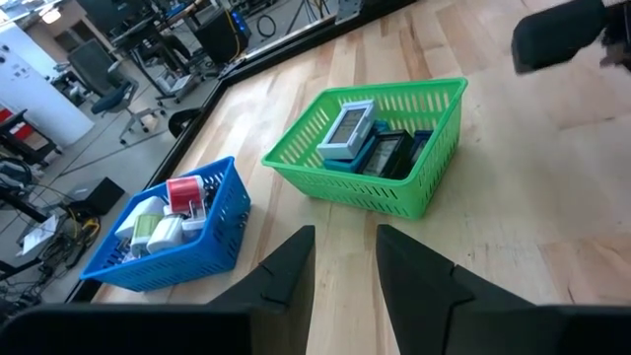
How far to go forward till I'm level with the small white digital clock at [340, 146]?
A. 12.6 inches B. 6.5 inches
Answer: B
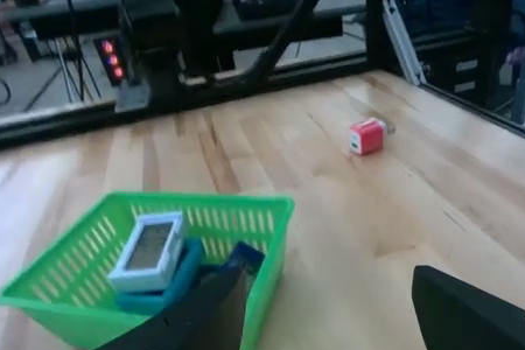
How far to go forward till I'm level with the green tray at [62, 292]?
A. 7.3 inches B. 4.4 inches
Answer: B
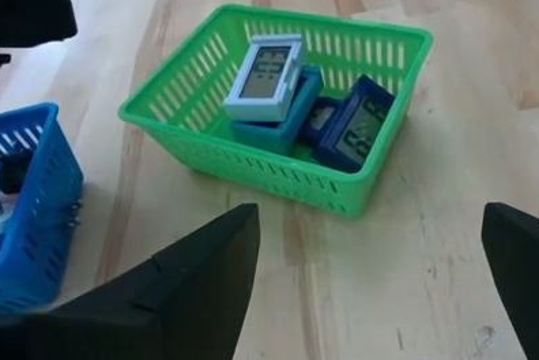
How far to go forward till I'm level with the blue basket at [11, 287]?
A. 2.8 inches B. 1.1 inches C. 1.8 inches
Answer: A
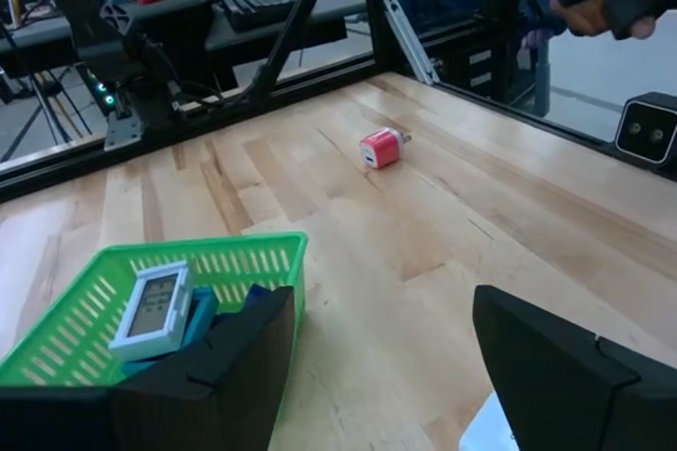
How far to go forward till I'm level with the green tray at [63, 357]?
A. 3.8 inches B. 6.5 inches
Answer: A
